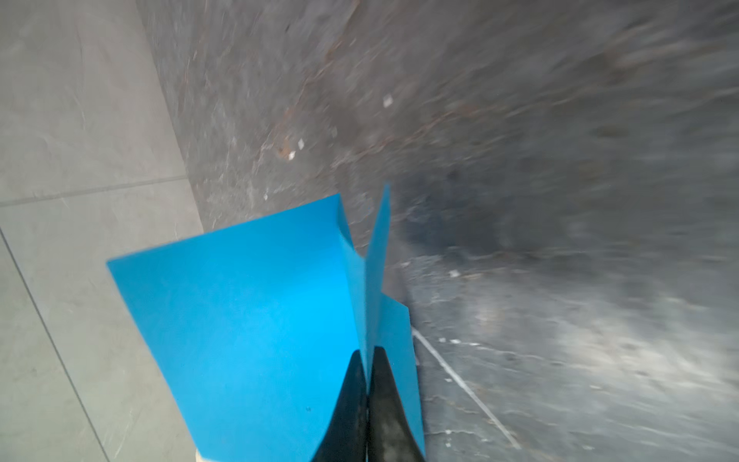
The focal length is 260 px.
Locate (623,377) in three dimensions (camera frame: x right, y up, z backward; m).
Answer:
(0.087, -0.050, -0.087)

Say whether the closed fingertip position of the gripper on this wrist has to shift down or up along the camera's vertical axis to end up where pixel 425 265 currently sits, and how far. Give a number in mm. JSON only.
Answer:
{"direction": "up", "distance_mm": 29}

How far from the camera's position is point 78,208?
0.340 m

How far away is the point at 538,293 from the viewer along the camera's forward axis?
0.323 feet

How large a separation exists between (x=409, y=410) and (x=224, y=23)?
0.285m

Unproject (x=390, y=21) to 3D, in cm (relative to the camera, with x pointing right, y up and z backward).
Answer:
(1.0, 7.8, -10.9)

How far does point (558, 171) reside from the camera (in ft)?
0.277

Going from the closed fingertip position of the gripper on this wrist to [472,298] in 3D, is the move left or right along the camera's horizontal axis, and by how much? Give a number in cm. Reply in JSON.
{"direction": "right", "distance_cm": 4.8}

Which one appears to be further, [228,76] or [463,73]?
[228,76]

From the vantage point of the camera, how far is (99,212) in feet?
1.163

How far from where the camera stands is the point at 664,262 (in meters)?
0.074

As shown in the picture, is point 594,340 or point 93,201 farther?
point 93,201

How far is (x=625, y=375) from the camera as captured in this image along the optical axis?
0.087m

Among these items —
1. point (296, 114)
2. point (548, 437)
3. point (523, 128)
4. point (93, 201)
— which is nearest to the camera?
point (523, 128)

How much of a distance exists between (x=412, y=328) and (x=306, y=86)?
0.145m

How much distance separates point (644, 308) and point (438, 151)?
83 mm

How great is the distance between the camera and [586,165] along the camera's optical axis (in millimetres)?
80

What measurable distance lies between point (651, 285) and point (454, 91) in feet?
0.281

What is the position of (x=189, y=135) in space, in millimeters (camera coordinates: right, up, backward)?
(-217, 95, -313)

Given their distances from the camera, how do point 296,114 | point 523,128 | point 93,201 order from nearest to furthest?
1. point 523,128
2. point 296,114
3. point 93,201

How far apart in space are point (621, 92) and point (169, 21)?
376mm

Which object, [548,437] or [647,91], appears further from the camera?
[548,437]

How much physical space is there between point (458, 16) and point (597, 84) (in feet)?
0.162

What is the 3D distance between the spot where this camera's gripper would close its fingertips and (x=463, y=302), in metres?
0.054

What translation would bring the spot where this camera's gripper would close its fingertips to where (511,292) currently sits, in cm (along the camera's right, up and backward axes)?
(5.9, 2.3, -1.1)

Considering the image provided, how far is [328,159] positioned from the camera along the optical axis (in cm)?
15.8

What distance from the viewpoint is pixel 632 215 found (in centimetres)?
7.6
